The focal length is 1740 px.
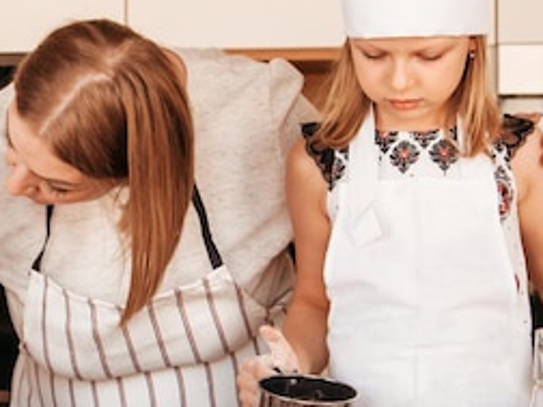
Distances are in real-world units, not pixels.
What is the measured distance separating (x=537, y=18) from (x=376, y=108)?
2.72 ft

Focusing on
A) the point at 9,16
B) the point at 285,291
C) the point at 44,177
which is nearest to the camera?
the point at 44,177

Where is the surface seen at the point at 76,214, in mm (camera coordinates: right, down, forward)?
(-221, 12, 1965)

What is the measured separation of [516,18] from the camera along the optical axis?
2.68 m

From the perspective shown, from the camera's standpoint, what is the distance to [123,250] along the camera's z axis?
1951mm

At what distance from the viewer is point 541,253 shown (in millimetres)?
1950

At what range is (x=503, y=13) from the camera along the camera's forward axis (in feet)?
8.79

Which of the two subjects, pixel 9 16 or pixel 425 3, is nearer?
pixel 425 3

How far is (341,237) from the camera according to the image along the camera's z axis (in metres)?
1.89

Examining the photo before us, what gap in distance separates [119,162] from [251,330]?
0.31m

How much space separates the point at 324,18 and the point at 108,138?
0.98 meters

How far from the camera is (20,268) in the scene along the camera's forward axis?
198 cm

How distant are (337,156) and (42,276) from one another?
359mm

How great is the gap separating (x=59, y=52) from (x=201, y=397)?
0.46 meters

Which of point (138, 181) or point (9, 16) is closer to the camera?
point (138, 181)

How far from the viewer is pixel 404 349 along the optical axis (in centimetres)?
187

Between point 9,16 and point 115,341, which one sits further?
point 9,16

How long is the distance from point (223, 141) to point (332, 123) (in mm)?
147

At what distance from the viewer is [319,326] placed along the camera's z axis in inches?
76.4

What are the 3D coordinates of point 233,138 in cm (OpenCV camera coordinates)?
(-4, -7, 199)

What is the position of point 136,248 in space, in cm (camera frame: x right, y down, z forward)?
(-15, 5, 189)

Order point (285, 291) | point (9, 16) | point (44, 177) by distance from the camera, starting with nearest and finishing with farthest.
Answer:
point (44, 177) < point (285, 291) < point (9, 16)

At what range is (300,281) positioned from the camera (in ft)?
6.44
